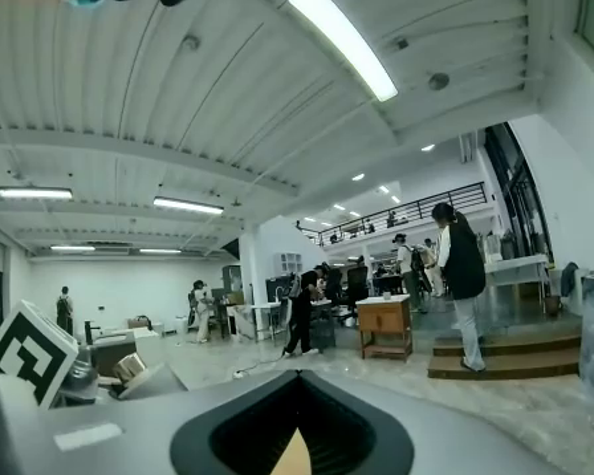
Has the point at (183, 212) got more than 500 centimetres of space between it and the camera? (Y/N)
N

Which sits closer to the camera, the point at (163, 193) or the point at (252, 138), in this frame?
the point at (252, 138)

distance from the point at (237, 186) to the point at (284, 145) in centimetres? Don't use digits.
one hundred fifteen centimetres

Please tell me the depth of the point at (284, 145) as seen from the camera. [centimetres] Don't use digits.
two hundred forty-three centimetres

